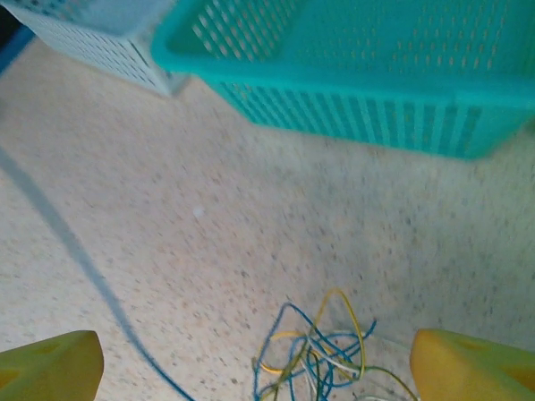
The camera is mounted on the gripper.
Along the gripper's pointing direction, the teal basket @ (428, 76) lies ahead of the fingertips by 10 centimeters.
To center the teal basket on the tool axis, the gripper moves 8 centimeters to the right and 6 centimeters up.
